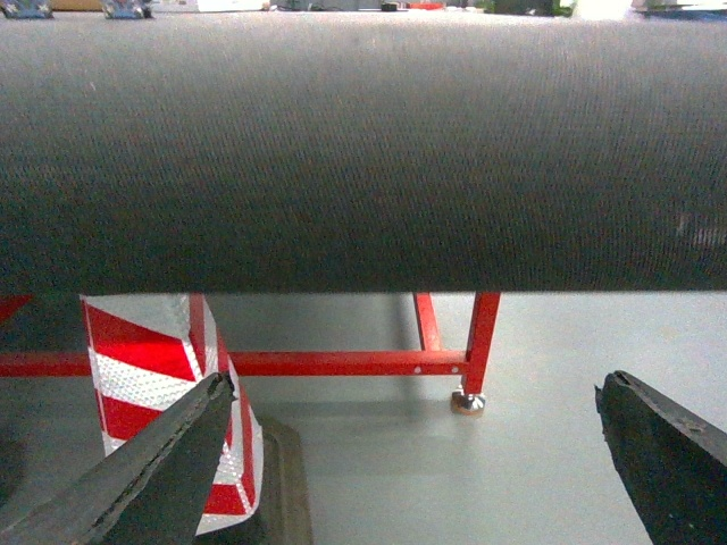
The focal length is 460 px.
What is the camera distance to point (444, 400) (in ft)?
3.359

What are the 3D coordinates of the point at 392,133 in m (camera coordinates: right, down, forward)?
(0.006, -0.045, 0.139)

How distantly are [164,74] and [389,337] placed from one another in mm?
1070

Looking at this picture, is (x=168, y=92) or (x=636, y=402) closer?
(x=636, y=402)

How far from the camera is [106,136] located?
141 millimetres

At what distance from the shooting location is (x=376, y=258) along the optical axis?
0.149m

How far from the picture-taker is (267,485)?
0.797m

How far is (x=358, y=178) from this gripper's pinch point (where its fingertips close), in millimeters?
67

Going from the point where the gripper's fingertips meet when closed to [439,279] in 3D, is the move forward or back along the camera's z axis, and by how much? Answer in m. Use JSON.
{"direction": "forward", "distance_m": 0.053}

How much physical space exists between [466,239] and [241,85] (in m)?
0.087

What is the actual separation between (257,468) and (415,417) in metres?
0.374

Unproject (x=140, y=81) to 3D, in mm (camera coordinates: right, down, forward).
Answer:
(-76, -66, 148)

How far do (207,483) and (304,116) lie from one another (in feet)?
0.347

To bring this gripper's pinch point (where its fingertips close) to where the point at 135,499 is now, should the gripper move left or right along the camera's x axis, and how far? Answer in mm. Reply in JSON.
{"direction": "left", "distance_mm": 43}

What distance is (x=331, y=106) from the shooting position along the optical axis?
0.142 metres

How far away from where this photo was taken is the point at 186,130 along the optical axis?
14.1 centimetres

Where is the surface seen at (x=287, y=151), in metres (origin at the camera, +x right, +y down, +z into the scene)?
(-0.026, -0.040, 0.139)

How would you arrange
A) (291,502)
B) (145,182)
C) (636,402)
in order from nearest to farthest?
(636,402)
(145,182)
(291,502)

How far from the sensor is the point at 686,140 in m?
0.141

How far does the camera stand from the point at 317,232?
144 millimetres

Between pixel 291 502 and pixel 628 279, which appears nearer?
pixel 628 279

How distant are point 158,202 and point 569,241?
131mm

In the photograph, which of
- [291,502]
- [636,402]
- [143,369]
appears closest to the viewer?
[636,402]

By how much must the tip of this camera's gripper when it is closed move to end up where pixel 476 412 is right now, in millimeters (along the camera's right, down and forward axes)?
(218, 263, 889)

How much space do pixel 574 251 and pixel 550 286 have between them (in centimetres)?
1.5

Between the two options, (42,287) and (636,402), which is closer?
(636,402)

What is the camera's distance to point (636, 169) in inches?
5.49
